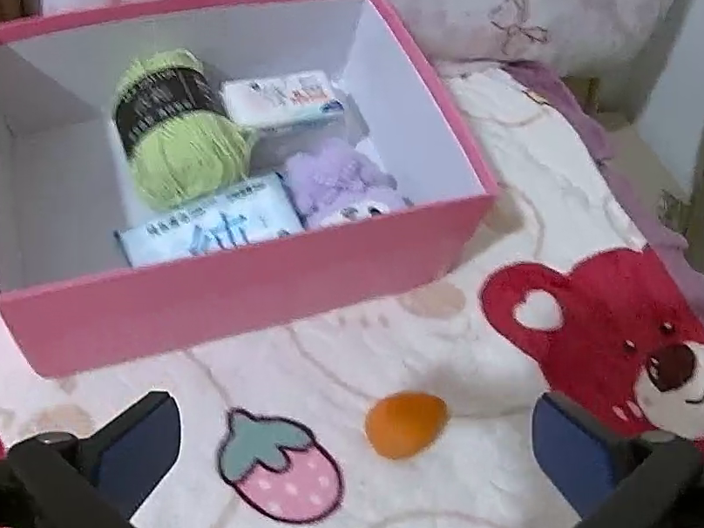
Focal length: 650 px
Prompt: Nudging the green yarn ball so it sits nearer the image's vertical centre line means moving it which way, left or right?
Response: right

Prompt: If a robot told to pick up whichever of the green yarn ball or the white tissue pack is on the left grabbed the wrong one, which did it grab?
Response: the white tissue pack

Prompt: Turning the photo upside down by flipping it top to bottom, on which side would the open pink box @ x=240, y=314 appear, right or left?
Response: left

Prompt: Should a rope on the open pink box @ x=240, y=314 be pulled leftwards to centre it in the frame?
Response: no

